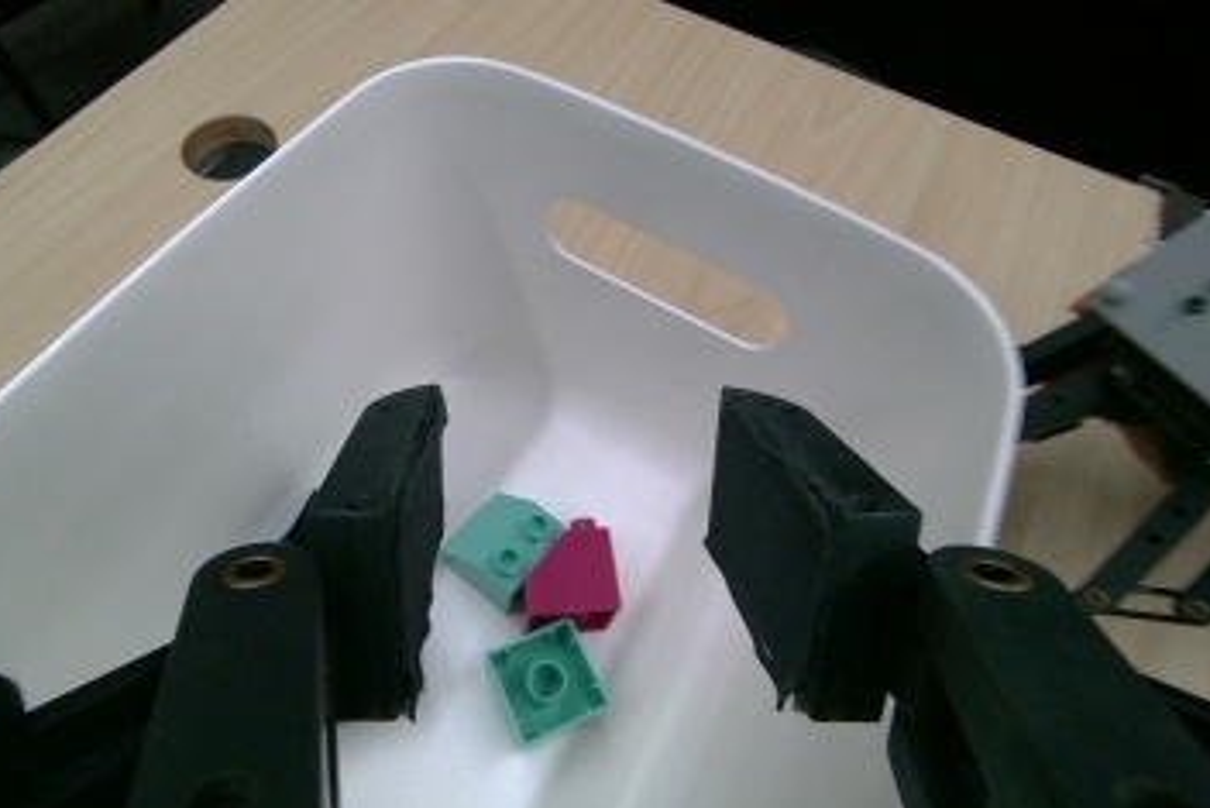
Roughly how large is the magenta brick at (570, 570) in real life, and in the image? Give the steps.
Actual span ≈ 3.1 cm
Edges: (570, 527), (570, 617)
Span in the image = 617 - 527 = 90 px
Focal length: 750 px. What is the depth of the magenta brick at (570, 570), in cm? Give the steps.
Distance = focal length * actual span / span in the image = 750 * 3.1 / 90 = 25.8 cm
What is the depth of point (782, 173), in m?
0.402
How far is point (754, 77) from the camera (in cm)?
44.0
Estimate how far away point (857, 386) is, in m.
0.219
